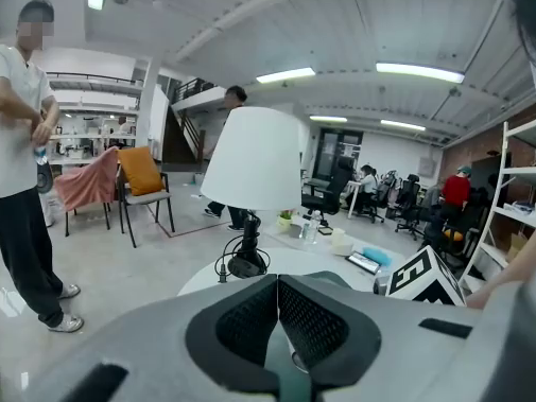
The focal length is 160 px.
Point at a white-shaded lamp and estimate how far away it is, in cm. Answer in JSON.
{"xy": [252, 159], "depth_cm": 24.6}
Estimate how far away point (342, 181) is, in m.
2.082
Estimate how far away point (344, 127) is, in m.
4.946
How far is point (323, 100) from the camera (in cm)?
413.9
